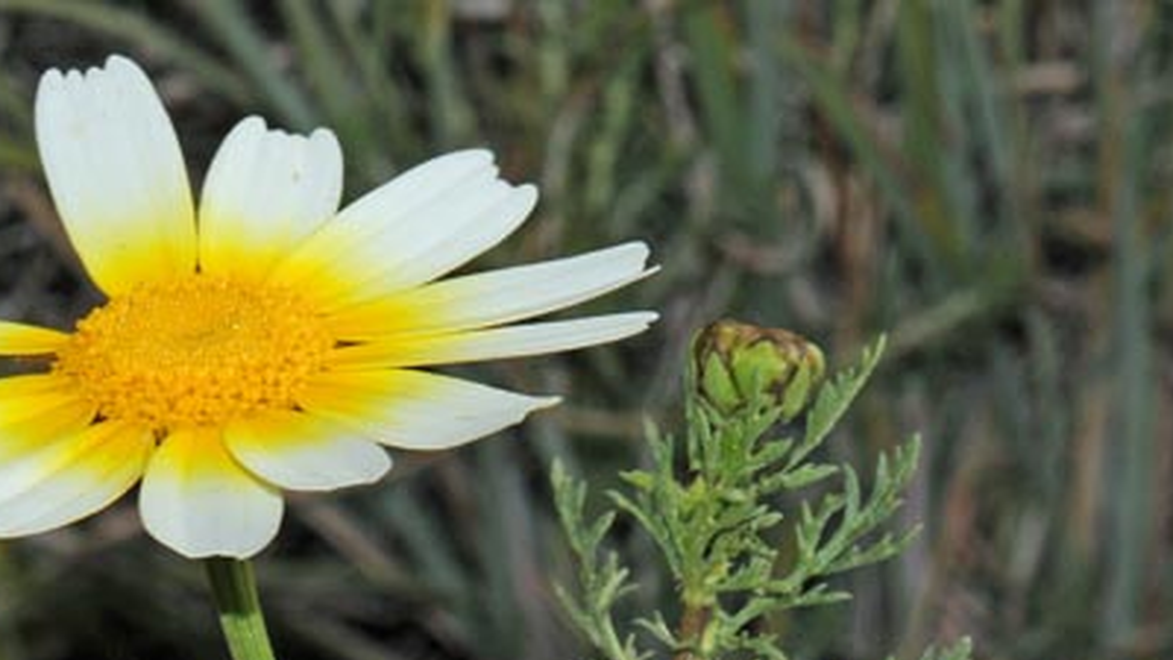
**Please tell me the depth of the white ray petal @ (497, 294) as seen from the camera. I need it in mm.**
I'd estimate 246 mm.

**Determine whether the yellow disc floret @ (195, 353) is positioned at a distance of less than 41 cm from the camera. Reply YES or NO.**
YES

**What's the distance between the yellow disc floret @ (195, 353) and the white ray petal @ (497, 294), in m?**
Looks like 0.02 m.

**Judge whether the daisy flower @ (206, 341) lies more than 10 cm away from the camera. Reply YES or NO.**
YES

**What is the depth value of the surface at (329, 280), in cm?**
Its depth is about 26 cm.

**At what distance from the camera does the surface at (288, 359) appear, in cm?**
25 cm or so.

